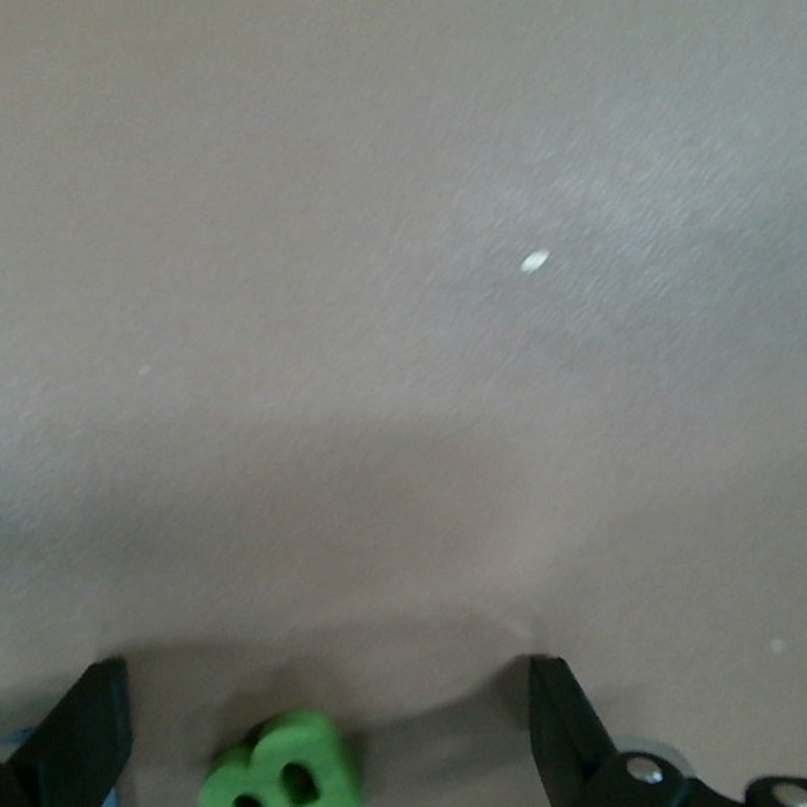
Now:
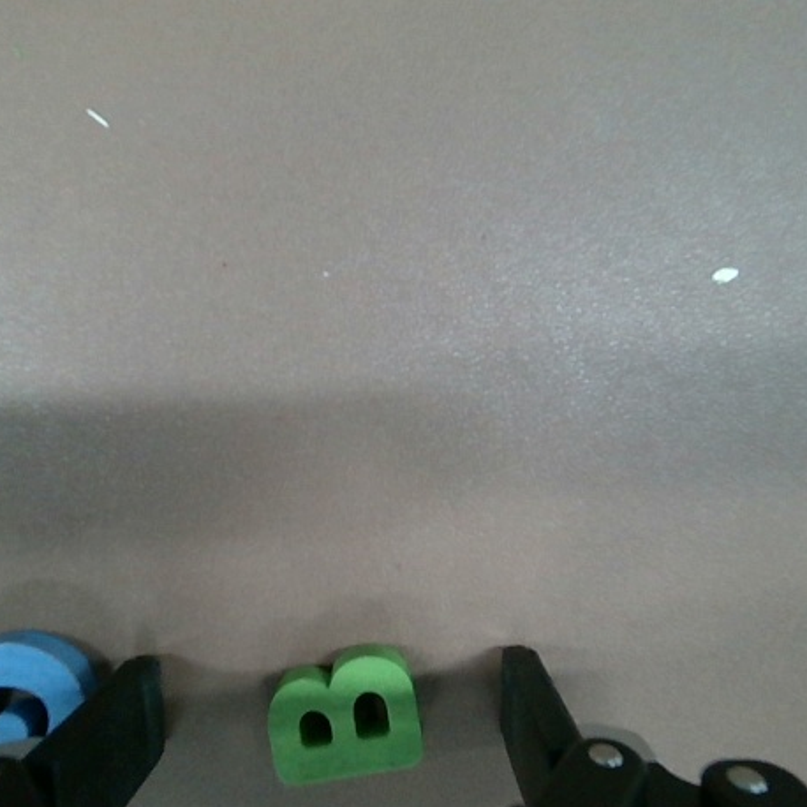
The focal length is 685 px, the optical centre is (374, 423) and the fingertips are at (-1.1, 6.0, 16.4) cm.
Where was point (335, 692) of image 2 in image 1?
[259, 770]
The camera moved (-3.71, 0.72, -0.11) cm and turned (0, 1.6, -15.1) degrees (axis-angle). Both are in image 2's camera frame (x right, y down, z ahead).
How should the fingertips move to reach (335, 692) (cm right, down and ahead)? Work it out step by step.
Same point in image 1: (259, 770)
Lens distortion: small
Corrected for the turn = (259, 770) rotated by (0, -1.6, 15.1) degrees = (152, 728)
Parallax in x = 152 - 335 = -183 px
Pixels from centre = 152 - 374 = -222 px
Depth = (focal length · move right - pixels from centre · move ahead) / parallax = (685 · (-3.71) - (-222) · (-0.11)) / (-183) = (-2541.35 - 24.42) / (-183) = -2565.77 / (-183) = 14.0 cm
Right of the camera = (x - centre x) · depth / focal length = (335 - 374) · 14.0 / 685 = -0.8 cm
Down from the camera = (y - centre y) · depth / focal length = (692 - 423) · 14.0 / 685 = 5.5 cm
Offset = (right, down, depth) - fingertips = (-0.8, 5.5, 14.0) - (-1.1, 6.0, 16.4) = (0.3, -0.5, -2.4) cm
If I closed now, would that point be between the fingertips? yes
